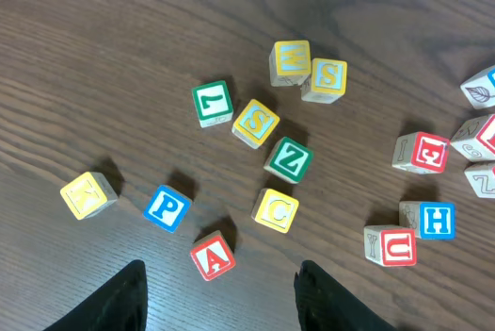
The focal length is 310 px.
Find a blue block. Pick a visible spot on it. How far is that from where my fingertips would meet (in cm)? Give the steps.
Where the fingertips would meet: at (216, 278), depth ≈ 9.5 cm
Blue block: at (170, 204), depth ≈ 25.6 cm
Forward = object depth − fingertip depth = 25.6 − 9.5 = 16.1 cm
Right of the fingertips ≈ -4.0 cm
Down from the fingertips ≈ -0.5 cm
Straight-line distance = √(forward² + right² + down²) = √(16.1² + (-4.0)² + (-0.5)²) = 16.6 cm
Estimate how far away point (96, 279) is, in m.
0.281
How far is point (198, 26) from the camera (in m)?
0.296
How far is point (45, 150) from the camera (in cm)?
28.7
